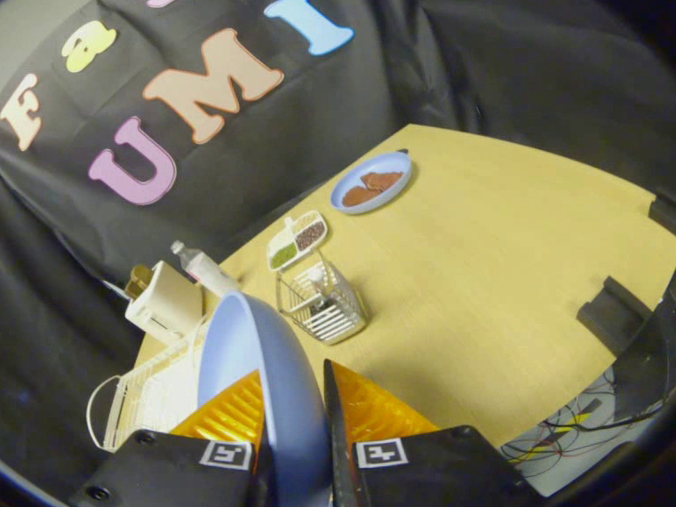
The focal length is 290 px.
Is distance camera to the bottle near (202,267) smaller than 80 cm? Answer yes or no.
Yes.
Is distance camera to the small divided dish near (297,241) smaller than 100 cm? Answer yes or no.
Yes.
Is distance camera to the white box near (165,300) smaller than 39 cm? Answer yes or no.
No.
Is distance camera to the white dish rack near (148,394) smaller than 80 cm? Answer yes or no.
Yes.
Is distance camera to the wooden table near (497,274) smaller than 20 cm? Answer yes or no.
No.
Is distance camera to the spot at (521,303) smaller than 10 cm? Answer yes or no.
No.
